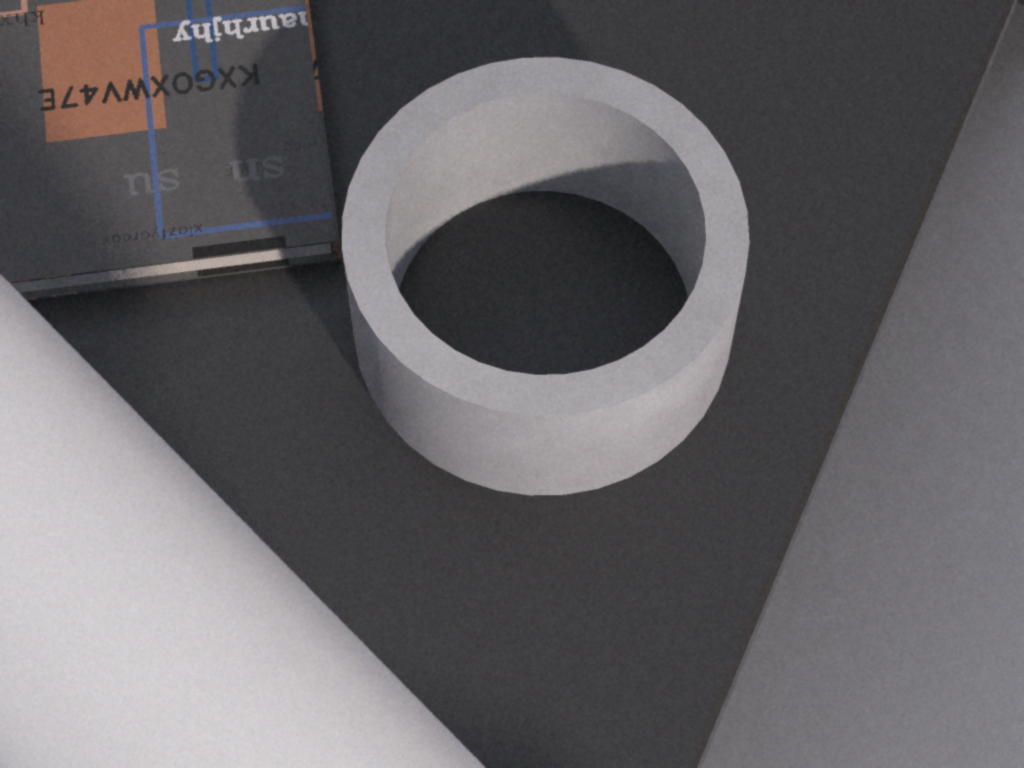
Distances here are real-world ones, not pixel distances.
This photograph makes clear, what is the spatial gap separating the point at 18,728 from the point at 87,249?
1.106ft

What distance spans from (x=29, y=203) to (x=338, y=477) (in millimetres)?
108

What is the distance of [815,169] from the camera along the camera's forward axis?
61.7cm

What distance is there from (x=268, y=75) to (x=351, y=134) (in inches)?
1.05

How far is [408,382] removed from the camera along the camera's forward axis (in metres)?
0.547

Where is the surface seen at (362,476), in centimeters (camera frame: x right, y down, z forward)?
(-3.7, 2.3, 58.0)

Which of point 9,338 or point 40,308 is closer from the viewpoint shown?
point 9,338

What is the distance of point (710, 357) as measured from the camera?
552mm

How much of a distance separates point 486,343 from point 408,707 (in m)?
0.319

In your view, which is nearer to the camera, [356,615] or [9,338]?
[9,338]

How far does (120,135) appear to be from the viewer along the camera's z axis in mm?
607

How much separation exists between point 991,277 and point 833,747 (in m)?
0.288

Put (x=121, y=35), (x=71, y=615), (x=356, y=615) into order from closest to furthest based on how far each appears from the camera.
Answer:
(x=71, y=615), (x=356, y=615), (x=121, y=35)

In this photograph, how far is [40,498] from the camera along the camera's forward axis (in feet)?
0.876

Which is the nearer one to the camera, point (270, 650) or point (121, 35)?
point (270, 650)

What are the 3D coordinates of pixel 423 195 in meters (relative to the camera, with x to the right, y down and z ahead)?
(-0.022, -0.047, 0.586)

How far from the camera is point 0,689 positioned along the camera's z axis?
26.7 centimetres

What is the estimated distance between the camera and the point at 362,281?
54.9cm

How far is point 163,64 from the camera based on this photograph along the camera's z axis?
617 millimetres

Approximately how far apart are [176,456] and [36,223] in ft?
1.073

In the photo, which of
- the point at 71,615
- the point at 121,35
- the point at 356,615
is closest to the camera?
the point at 71,615

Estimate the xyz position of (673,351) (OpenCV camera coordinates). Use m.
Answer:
(0.037, -0.007, 0.541)

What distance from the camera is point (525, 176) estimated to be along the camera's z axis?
1.991 feet
